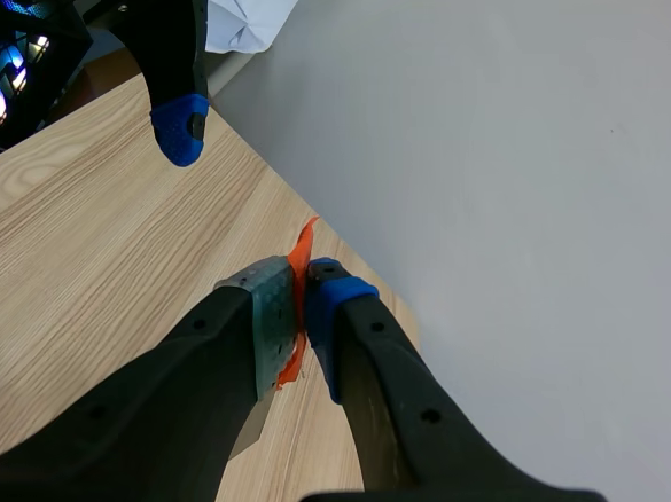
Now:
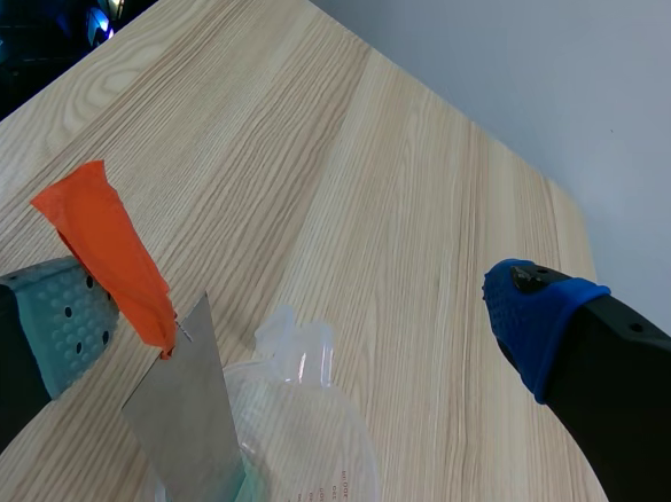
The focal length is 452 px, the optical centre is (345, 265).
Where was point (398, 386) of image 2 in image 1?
[230, 466]
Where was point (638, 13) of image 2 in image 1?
[468, 189]
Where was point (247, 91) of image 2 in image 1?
[150, 194]
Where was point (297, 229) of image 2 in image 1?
[169, 323]
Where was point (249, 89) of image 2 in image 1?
[152, 194]
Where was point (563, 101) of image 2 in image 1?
[414, 237]
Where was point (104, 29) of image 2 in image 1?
[17, 68]
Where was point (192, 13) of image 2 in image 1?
[115, 118]
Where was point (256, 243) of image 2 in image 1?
[131, 332]
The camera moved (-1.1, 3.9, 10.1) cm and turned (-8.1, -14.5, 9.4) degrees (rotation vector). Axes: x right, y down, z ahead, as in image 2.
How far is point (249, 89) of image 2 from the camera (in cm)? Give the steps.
In image 1: (152, 194)
Lens distortion: small
Corrected for the turn = (152, 194) rotated by (8.1, 14.5, -9.4) degrees = (259, 157)
Shift in y = 157 - 89 = 68 px
Pixels from centre = 157 - 265 = -108 px
Depth = (focal length · move down - pixels from centre · move ahead) / shift = (452 · 3.9 - (-108) · 10.1) / 68 = (1762.8 - (-1090.8)) / 68 = 2853.6 / 68 = 42.0 cm
